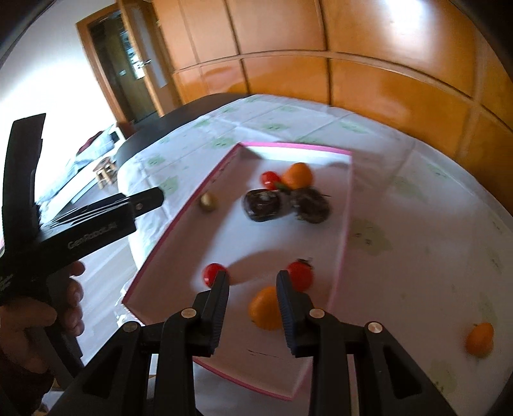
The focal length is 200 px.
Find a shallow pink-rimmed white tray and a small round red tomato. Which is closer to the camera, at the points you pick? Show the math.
Shallow pink-rimmed white tray: at (253, 357), depth ≈ 14.1 cm
Small round red tomato: at (300, 270), depth ≈ 16.2 cm
Depths: 14.1 < 16.2
Closer: shallow pink-rimmed white tray
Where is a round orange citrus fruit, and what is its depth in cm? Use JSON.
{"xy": [264, 308], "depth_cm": 14.1}
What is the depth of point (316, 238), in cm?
20.3
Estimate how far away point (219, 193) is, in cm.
27.8
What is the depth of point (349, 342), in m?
0.063
